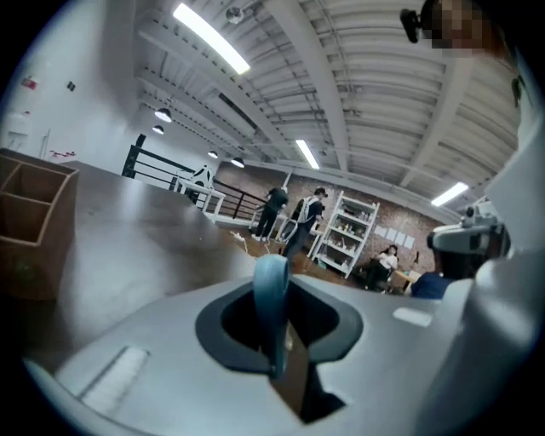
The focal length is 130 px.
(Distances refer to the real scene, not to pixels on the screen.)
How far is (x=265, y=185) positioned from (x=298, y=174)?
1349 millimetres

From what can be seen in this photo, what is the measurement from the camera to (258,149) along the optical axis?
4819mm

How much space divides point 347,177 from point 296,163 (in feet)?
5.709

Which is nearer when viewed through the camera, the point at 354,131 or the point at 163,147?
the point at 354,131

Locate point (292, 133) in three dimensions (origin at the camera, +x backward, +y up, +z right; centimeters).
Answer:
(-312.3, 219.1, 51.8)

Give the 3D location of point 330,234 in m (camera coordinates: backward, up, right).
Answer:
(-3.547, -0.606, 1.682)

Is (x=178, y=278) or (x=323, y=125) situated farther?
(x=323, y=125)

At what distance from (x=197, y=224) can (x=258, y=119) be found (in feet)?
10.518

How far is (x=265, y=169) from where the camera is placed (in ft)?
16.932

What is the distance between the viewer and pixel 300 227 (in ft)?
7.185

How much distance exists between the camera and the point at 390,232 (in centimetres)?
275.5

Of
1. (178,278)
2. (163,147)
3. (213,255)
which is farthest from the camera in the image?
(163,147)

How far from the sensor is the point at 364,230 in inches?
115.85

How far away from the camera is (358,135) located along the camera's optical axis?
2128 millimetres

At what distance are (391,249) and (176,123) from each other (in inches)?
326.69

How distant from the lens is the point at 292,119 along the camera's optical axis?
2.571 m

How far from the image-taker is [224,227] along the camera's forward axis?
286.2 cm
